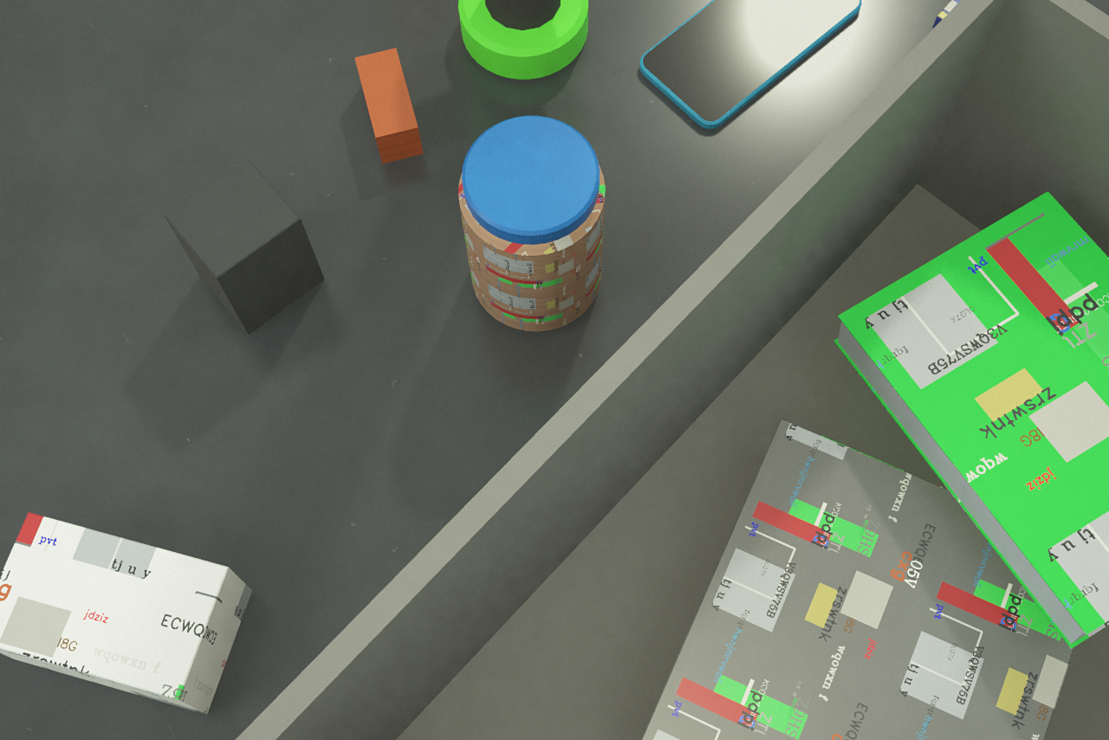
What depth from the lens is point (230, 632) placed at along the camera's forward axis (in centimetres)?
78.5

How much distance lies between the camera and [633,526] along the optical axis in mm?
818

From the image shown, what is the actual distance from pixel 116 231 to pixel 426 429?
262 mm

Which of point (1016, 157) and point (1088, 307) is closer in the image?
point (1088, 307)

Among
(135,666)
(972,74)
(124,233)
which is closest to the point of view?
(135,666)

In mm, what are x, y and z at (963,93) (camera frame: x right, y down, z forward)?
(249, -169, 804)

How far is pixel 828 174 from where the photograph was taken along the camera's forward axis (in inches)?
26.37

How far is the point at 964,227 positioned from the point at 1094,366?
0.187 m

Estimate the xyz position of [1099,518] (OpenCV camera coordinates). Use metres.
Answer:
(0.289, 0.079, 0.699)

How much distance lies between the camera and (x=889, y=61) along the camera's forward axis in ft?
3.112

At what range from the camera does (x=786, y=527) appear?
761 mm

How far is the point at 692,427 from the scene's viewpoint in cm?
84.2

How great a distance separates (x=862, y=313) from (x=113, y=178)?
1.709 feet

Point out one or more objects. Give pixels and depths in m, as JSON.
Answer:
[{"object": "block", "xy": [389, 106], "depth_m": 0.900}]

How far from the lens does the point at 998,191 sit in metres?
0.849

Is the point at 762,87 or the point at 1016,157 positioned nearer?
the point at 1016,157

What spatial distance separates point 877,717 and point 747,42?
48.2 cm

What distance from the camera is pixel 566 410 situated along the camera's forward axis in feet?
2.021
